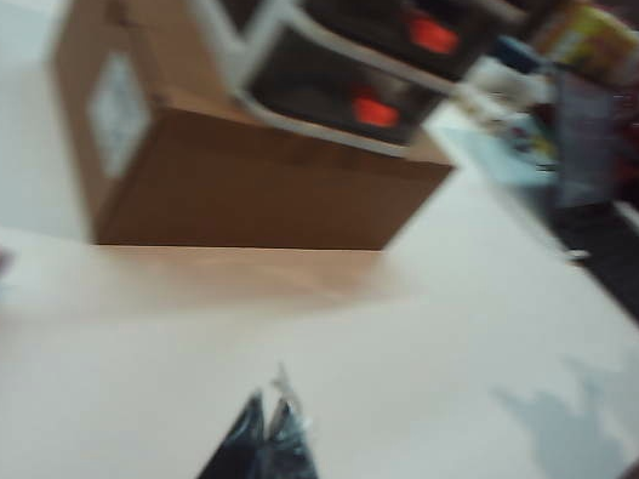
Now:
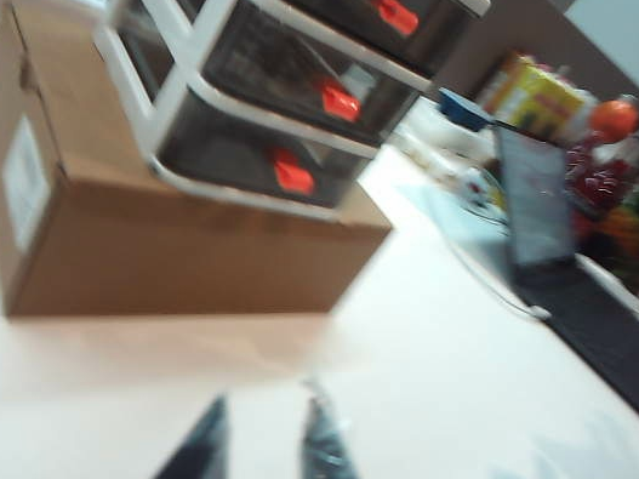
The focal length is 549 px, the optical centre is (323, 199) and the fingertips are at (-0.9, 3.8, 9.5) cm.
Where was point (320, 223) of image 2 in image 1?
[389, 160]
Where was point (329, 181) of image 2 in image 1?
[403, 117]
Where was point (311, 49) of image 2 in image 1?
out of view
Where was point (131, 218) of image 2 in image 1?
[220, 150]
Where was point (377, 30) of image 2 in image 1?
out of view
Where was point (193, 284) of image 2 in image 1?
[265, 217]
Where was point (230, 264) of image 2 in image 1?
[301, 199]
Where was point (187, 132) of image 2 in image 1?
[276, 65]
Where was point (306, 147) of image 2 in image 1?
[386, 82]
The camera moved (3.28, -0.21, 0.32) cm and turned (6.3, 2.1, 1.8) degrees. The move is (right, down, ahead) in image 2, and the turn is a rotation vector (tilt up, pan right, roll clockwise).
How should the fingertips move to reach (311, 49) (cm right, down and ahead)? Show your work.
Match in image 1: out of view, so can't triangulate
Depth by eye ≈ 26.9 cm
Right of the camera = (x − centre x) × depth / focal length = (311 − 323) × 26.9 / 549 = -0.6 cm
Down from the camera = (y − centre y) × depth / focal length = (49 − 199) × 26.9 / 549 = -7.3 cm
From the fingertips = (right, down, depth) − fingertips = (-0.6, -7.3, 26.9) − (-0.9, 3.8, 9.5) = (0.3, -11.1, 17.4) cm
Between the fingers? no
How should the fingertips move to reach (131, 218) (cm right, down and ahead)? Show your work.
Match in image 1: (220, 150)
Lens distortion: small
With the camera's turn undone = (220, 150) rotated by (-6.3, -2.1, -1.8) degrees = (199, 214)
Disparity in x = 199 − 131 = 68 px
Pixels from centre = 199 − 323 = -124 px
Depth = (focal length × move right − pixels from centre × move ahead) / disparity = (549 × 3.28 − (-124) × 0.32) / 68 = (1800.72 − (-39.68)) / 68 = 1840.4 / 68 = 27.1 cm
Right of the camera = (x − centre x) × depth / focal length = (131 − 323) × 27.1 / 549 = -9.5 cm
Down from the camera = (y − centre y) × depth / focal length = (218 − 199) × 27.1 / 549 = 0.9 cm
From the fingertips = (right, down, depth) − fingertips = (-9.5, 0.9, 27.1) − (-0.9, 3.8, 9.5) = (-8.6, -2.9, 17.6) cm
Between the fingers? no
